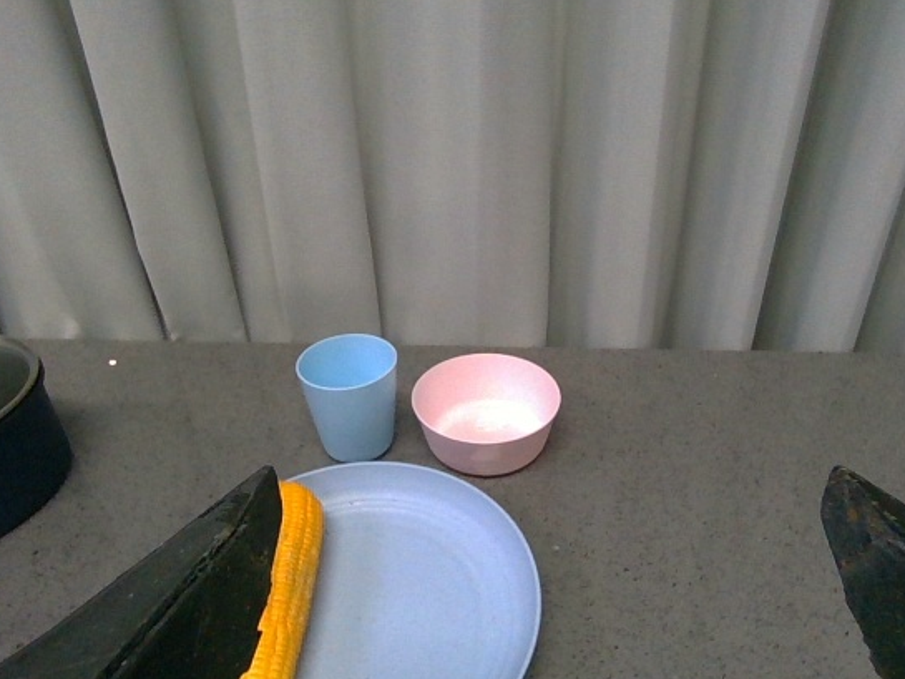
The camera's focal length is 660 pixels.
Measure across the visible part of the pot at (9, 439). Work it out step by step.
Real span ≈ 14.8 cm
Edges: (11, 341), (11, 528)
Span in the image = 528 - 341 = 187 px
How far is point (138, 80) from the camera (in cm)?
53.5
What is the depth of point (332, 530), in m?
0.465
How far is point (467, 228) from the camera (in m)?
0.617
